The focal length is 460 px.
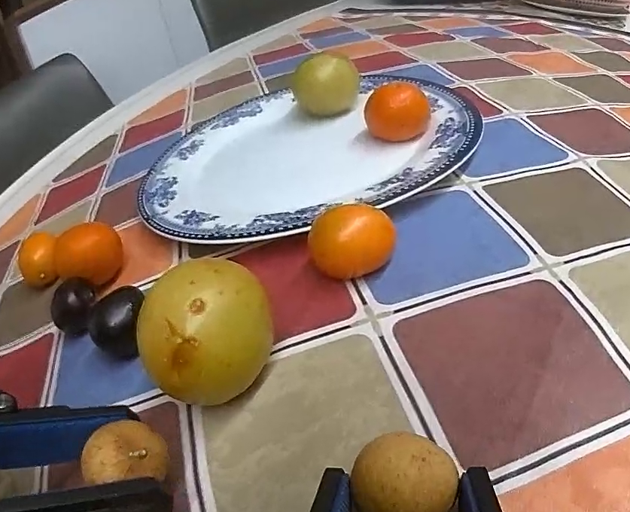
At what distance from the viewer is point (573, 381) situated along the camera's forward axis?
0.438 ft

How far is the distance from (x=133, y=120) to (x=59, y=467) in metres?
0.426

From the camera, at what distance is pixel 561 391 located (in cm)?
13.2

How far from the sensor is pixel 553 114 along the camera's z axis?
0.963ft

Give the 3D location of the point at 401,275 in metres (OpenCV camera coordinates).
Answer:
(0.036, 0.008, 0.191)

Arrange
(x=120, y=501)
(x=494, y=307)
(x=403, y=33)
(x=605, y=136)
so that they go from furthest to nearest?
1. (x=403, y=33)
2. (x=605, y=136)
3. (x=494, y=307)
4. (x=120, y=501)

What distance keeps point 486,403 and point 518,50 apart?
17.06 inches

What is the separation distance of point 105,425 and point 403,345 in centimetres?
10.6

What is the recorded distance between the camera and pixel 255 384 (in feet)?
0.541

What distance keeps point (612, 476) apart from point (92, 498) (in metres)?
0.148

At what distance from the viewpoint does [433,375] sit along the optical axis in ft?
0.491

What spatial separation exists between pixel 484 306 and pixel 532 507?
81 mm

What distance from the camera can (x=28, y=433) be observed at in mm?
118

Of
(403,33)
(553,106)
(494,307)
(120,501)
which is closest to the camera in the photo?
(120,501)

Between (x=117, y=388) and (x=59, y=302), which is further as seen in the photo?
(x=59, y=302)

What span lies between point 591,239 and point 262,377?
0.512ft

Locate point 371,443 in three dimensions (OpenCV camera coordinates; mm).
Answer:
(14, 49, 115)

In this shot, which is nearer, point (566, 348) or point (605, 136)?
point (566, 348)

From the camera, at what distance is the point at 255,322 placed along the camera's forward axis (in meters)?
0.145

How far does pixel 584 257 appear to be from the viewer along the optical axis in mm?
177

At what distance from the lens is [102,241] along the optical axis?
0.230 meters

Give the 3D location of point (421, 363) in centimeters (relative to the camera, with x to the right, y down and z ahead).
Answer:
(3.7, 3.7, 15.5)

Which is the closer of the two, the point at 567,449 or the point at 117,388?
the point at 567,449
